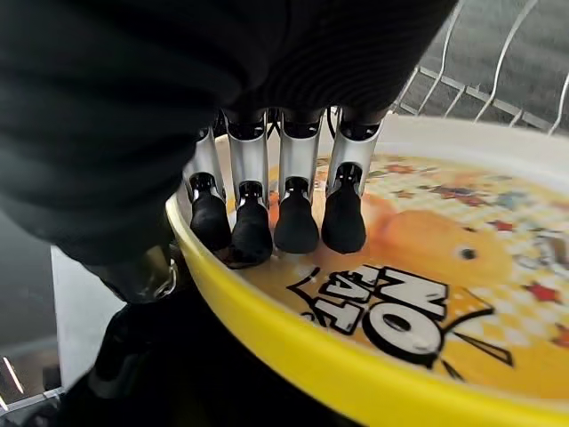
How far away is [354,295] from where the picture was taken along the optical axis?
11.1cm

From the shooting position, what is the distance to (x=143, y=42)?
4.1 centimetres

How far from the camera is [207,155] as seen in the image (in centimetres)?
12.6

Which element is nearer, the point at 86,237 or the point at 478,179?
the point at 86,237

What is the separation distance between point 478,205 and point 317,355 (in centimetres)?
17.6

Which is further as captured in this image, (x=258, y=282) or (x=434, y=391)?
(x=258, y=282)

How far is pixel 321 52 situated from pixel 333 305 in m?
0.08

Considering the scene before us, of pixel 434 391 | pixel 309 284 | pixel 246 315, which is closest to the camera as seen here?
pixel 434 391

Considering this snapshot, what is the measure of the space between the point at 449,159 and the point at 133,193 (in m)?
0.24

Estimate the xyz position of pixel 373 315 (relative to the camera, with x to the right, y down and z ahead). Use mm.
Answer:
(38, 32, 102)

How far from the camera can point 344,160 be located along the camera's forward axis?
0.409ft

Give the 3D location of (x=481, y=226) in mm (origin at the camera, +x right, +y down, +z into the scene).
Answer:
(122, -1, 162)

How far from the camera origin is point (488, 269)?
12.5cm

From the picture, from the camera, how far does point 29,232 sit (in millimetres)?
69

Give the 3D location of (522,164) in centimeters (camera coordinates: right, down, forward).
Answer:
(19.2, -4.9, 21.2)

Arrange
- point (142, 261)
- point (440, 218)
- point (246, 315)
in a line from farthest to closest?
point (440, 218) → point (142, 261) → point (246, 315)

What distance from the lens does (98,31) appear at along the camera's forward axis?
3.8 cm

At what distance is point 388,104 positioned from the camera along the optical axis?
0.09 metres

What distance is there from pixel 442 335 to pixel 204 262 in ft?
0.27

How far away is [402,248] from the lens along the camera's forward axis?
140 millimetres

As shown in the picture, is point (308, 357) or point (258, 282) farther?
point (258, 282)
